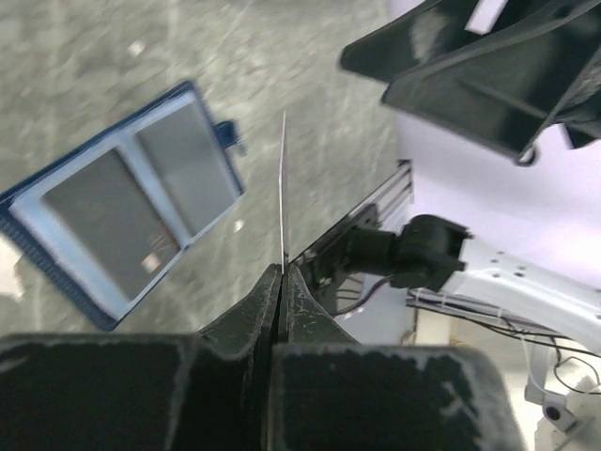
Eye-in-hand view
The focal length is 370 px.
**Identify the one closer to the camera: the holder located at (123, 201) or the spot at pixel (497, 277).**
Pretty sure it's the holder located at (123, 201).

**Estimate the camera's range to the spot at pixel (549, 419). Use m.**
About 0.701 meters from the camera.

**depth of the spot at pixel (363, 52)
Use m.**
That's 0.233 meters.

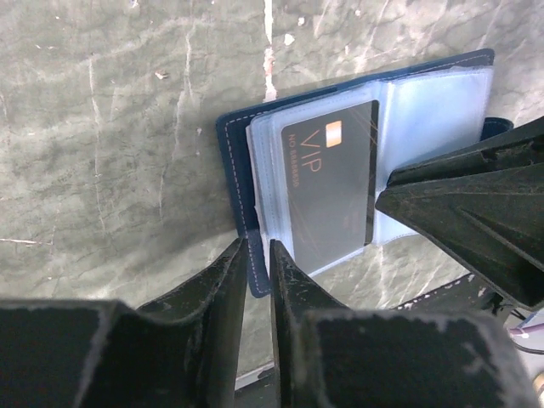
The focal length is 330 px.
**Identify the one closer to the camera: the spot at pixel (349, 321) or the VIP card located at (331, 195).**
Pretty sure it's the spot at pixel (349, 321).

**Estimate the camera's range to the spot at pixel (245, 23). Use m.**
About 0.126 meters from the camera.

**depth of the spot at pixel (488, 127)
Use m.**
That's 0.199 meters.

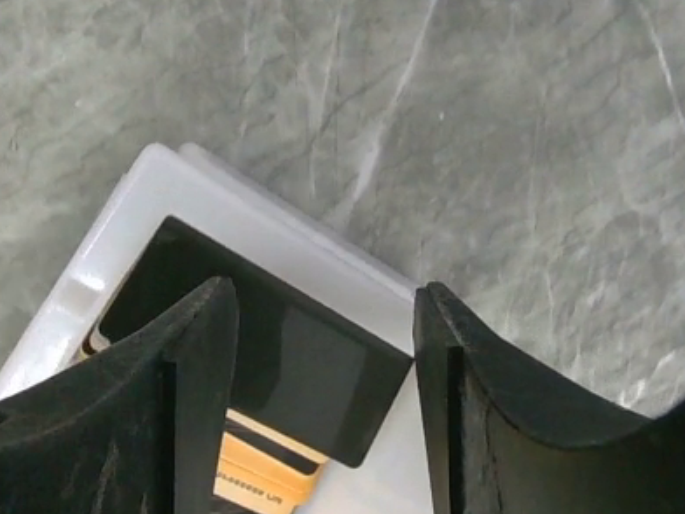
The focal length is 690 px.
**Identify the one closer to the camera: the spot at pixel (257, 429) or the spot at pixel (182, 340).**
Pretty sure it's the spot at pixel (182, 340).

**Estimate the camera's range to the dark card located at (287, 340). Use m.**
About 0.204 meters from the camera.

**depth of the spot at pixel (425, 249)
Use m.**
That's 0.234 meters.

